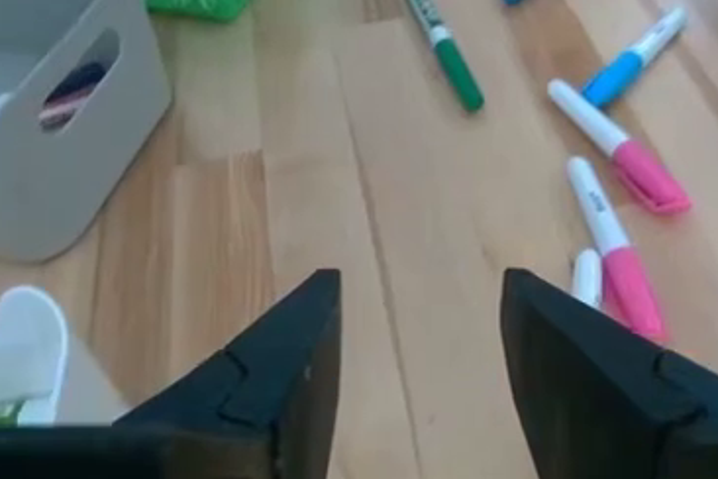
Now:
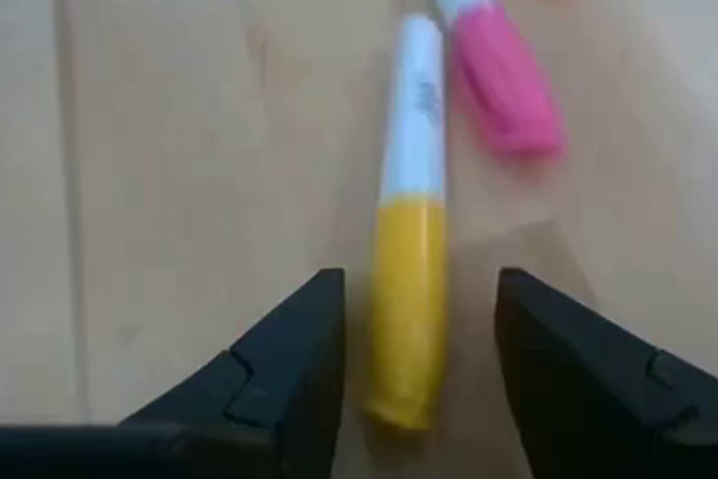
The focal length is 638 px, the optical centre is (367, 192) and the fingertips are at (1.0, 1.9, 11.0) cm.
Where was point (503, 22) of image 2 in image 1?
[637, 263]
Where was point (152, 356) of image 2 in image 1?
[452, 433]
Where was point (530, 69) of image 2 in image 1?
[653, 296]
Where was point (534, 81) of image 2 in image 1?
[653, 304]
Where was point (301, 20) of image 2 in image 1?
[512, 240]
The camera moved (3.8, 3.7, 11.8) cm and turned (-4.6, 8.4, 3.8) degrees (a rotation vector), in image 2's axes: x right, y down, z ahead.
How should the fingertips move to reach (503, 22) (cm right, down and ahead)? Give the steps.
In image 1: (637, 263)
Lens distortion: small
Corrected for the turn = (637, 263) rotated by (4.6, -8.4, -3.8) degrees = (534, 195)
Disparity in y = 195 − 22 = 173 px
Pixels from centre = 195 − 192 = 3 px
Depth = (focal length × move down − pixels from centre × move ahead) ÷ disparity = (638 × 3.7 − 3 × 11.8) ÷ 173 = (2360.6 − 35.4) ÷ 173 = 2325.2 ÷ 173 = 13.4 cm
Right of the camera = (x − centre x) × depth ÷ focal length = (503 − 367) × 13.4 ÷ 638 = 2.9 cm
Down from the camera = (y − centre y) × depth ÷ focal length = (22 − 192) × 13.4 ÷ 638 = -3.6 cm
From the fingertips = (right, down, depth) − fingertips = (2.9, -3.6, 13.4) − (1.0, 1.9, 11.0) = (1.9, -5.5, 2.4) cm
If I closed now, would that point be between the fingertips? no
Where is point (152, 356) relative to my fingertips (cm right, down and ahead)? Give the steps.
In image 1: (452, 433)
Lens distortion: small
Corrected for the turn = (452, 433) rotated by (4.6, -8.4, -3.8) degrees = (371, 371)
Disparity in x = 371 − 152 = 219 px
Pixels from centre = 371 − 367 = 4 px
Depth = (focal length × move right − pixels from centre × move ahead) ÷ disparity = (638 × 3.8 − 4 × 11.8) ÷ 219 = (2424.4 − 47.2) ÷ 219 = 2377.2 ÷ 219 = 10.9 cm
Right of the camera = (x − centre x) × depth ÷ focal length = (152 − 367) × 10.9 ÷ 638 = -3.7 cm
Down from the camera = (y − centre y) × depth ÷ focal length = (356 − 192) × 10.9 ÷ 638 = 2.8 cm
From the fingertips = (right, down, depth) − fingertips = (-3.7, 2.8, 10.9) − (1.0, 1.9, 11.0) = (-4.7, 0.9, -0.1) cm
If I closed now, would that point be between the fingertips? maybe
